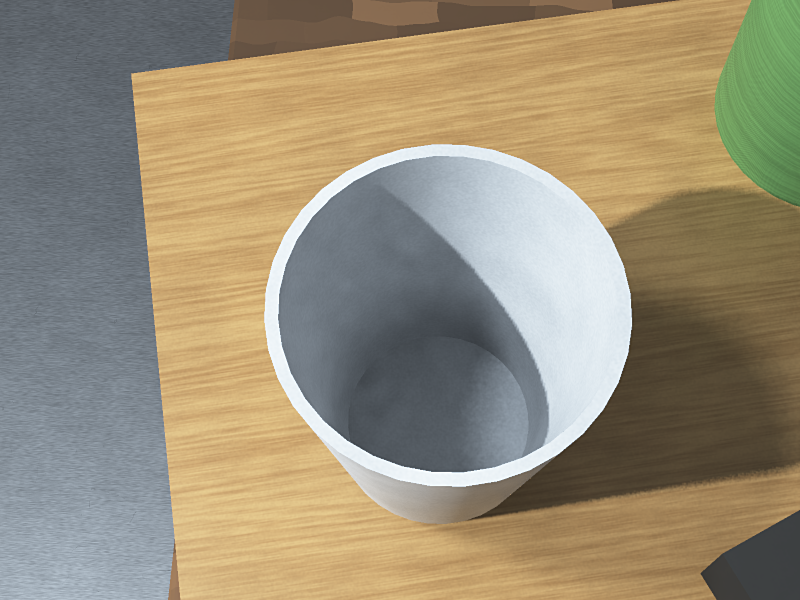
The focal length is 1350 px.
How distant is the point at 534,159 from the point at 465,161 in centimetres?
10.4

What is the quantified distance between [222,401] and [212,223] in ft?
0.18

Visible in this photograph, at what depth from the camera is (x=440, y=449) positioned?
374 millimetres

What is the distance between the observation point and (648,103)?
0.42 m

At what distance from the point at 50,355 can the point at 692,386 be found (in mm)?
914

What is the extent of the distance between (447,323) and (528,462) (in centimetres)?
10.1

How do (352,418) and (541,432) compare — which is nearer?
(541,432)

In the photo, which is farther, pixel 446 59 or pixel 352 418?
pixel 446 59

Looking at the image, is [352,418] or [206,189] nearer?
[352,418]

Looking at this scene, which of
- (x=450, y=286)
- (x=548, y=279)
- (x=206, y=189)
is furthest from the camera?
(x=206, y=189)

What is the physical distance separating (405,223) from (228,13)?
1057 mm

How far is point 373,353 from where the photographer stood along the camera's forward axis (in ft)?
1.25

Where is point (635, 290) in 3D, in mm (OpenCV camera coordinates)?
(69, -3, 396)

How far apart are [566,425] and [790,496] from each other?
0.331ft

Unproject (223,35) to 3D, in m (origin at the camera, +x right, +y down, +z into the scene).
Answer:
(-0.174, -0.261, 1.331)

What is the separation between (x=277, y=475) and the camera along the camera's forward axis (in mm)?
375

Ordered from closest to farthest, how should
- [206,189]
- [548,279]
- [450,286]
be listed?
[548,279], [450,286], [206,189]

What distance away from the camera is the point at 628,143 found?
0.41 metres

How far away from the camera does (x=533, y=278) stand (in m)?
0.34

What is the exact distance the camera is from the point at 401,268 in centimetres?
35.0

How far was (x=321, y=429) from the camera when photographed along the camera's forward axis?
28.6 cm

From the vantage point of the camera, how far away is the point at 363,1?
0.43 metres

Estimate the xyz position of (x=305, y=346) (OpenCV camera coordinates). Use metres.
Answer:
(-0.023, 0.011, 0.323)
